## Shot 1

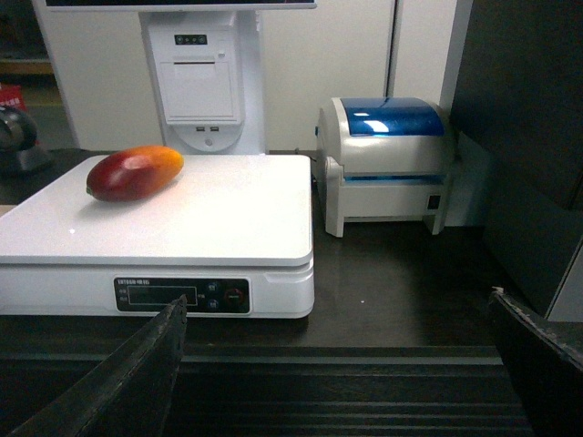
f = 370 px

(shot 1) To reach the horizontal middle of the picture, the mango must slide right.
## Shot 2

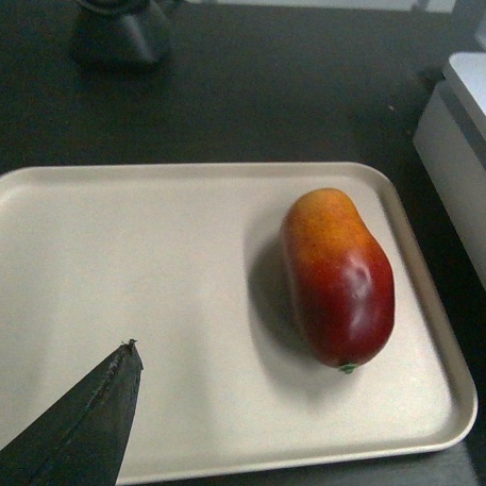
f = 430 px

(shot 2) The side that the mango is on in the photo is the right.
